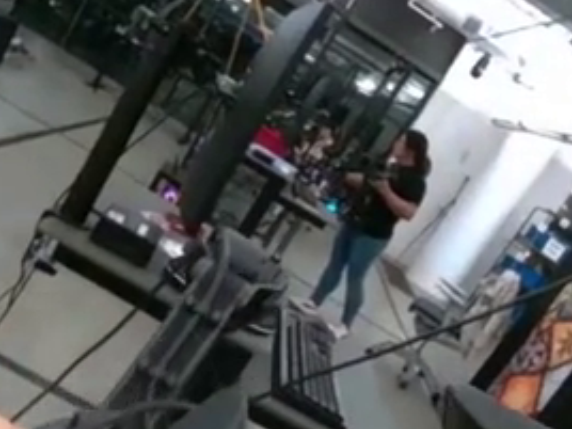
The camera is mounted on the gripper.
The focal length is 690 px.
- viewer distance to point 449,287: 5.5 m
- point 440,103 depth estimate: 5.5 m
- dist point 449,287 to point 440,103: 1.4 m
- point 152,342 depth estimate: 0.5 m
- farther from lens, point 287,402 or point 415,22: point 415,22
